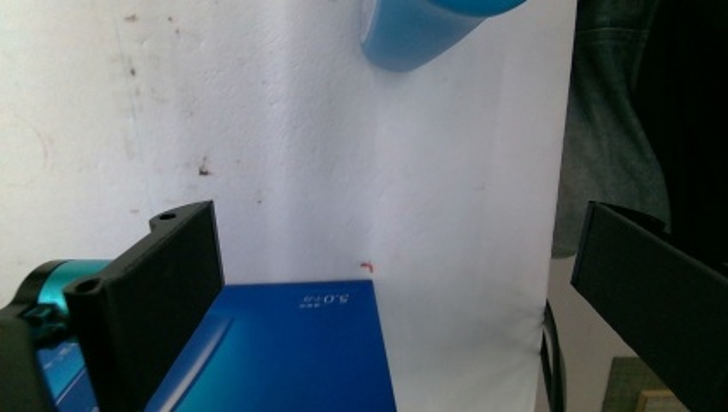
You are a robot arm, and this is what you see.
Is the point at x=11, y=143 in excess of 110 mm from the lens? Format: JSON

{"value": true}

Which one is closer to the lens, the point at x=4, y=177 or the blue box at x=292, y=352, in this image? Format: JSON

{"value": "blue box at x=292, y=352"}

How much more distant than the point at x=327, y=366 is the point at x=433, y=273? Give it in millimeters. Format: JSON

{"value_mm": 102}

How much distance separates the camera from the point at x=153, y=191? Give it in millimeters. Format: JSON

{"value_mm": 260}

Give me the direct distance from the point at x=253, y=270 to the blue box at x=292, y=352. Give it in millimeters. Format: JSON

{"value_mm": 96}

